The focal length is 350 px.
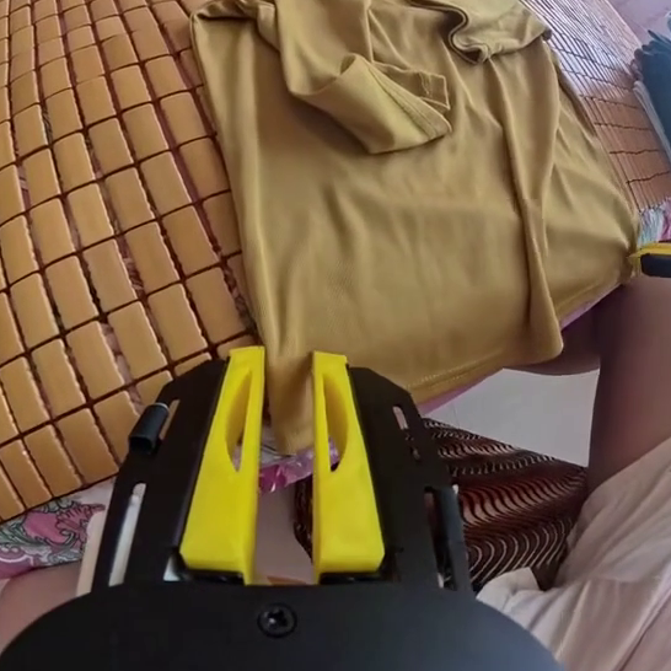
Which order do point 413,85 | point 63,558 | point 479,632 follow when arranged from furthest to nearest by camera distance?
1. point 413,85
2. point 63,558
3. point 479,632

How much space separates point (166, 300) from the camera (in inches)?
7.77

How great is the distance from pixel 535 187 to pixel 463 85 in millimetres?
122

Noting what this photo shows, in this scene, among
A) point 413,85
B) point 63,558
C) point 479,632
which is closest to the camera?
point 479,632

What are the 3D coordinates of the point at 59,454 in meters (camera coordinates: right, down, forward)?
(-0.172, 0.075, 0.165)

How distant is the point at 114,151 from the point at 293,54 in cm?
16.0

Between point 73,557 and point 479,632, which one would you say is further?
point 73,557

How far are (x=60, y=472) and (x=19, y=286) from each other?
12.6 centimetres

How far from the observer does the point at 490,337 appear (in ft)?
0.882

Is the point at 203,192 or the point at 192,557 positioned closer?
the point at 192,557

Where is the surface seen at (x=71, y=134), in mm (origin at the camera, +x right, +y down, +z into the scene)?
(-188, -152, 181)

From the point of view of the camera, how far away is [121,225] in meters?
0.193

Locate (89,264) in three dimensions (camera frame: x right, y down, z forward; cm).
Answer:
(-15.6, -4.7, 18.3)

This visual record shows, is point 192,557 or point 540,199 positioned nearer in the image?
point 192,557

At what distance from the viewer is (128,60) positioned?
0.191 m

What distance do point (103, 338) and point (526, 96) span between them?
1.584ft

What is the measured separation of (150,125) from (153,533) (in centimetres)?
25.4

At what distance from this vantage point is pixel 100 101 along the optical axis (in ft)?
0.607

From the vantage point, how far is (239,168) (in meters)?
0.212

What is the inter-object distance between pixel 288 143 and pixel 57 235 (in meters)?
0.172

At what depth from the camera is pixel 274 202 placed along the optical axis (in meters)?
0.219

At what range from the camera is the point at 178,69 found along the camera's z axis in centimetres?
20.3

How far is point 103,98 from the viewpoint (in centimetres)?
18.6
